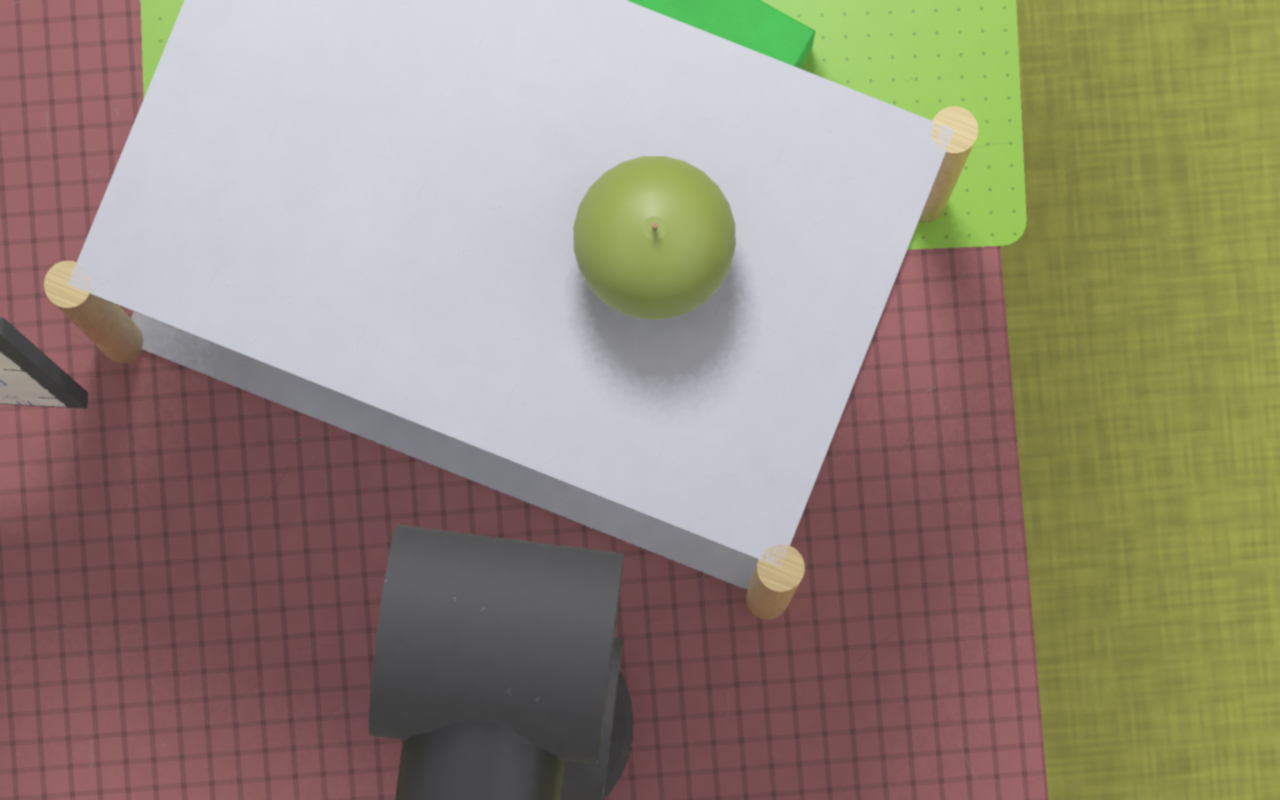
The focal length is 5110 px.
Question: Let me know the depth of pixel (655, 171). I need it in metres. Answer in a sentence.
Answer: From the viewpoint of this photo, pixel (655, 171) is 2.26m away.

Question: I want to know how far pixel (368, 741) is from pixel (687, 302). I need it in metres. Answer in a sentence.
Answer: The distance separating pixel (368, 741) and pixel (687, 302) is roughly 0.38m.

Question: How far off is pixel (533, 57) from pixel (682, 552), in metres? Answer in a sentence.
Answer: Between pixel (682, 552) and pixel (533, 57), the distance is 0.33m.

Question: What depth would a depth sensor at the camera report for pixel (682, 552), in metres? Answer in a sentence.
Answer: The camera sees pixel (682, 552) at a depth of 2.55m.

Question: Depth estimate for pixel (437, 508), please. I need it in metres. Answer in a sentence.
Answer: Pixel (437, 508) appears at a camera distance of 2.56m.

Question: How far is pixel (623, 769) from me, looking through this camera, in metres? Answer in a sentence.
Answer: From the viewpoint of this photo, pixel (623, 769) is 2.52m away.

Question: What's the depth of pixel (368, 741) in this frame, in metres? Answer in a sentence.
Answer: Looking through the camera, pixel (368, 741) is about 2.55m away.

